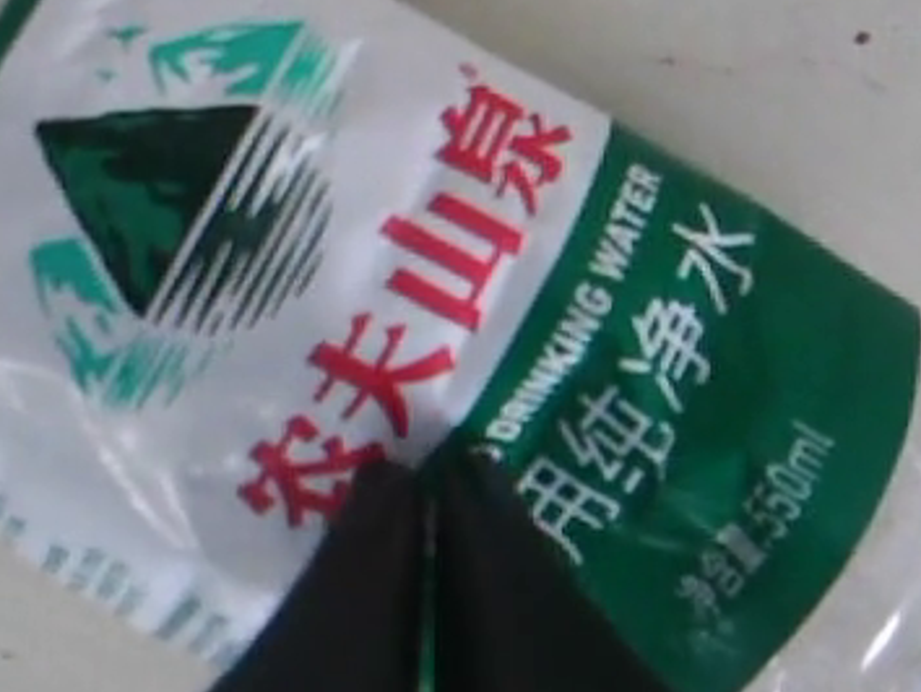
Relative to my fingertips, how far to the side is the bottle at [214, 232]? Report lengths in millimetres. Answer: left by 21
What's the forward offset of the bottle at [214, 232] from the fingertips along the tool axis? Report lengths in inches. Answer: 0.3
